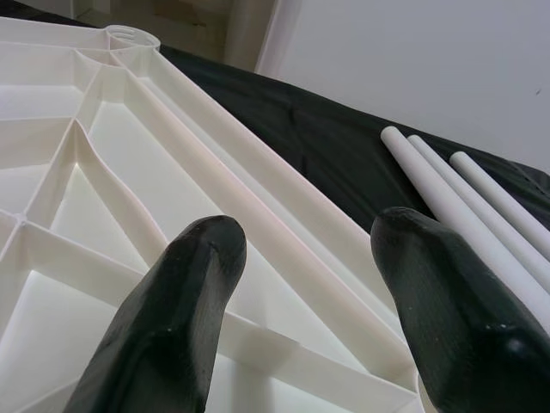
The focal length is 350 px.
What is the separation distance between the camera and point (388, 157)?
404 millimetres

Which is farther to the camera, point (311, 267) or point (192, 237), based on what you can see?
point (311, 267)

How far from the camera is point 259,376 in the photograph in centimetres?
14.0

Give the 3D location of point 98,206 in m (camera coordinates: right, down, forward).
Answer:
(-0.095, 0.000, 0.180)

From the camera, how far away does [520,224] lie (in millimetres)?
375

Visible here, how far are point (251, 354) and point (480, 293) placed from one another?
0.101 metres

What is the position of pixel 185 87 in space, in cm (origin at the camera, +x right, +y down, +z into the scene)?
(-8.0, -10.1, 29.3)

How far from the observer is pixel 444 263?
6.7 centimetres

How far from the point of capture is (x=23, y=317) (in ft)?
0.420

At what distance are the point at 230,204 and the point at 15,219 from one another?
0.365 feet

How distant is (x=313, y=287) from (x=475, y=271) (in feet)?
0.399

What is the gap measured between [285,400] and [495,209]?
36.4 cm

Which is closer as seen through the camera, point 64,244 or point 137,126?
point 64,244

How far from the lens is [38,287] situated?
0.136 m

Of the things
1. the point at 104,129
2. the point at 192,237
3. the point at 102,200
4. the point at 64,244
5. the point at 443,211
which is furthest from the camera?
the point at 443,211

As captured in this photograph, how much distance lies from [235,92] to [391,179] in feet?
0.658

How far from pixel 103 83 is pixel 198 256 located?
0.257 m

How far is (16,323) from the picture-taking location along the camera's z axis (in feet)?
0.416

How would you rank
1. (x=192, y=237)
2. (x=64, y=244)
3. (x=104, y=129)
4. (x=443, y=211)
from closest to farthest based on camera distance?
(x=192, y=237)
(x=64, y=244)
(x=104, y=129)
(x=443, y=211)

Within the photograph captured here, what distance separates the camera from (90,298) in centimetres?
14.0

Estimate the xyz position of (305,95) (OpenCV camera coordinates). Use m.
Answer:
(0.035, -0.147, 0.460)

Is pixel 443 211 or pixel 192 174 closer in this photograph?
pixel 192 174

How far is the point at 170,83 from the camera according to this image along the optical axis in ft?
0.989
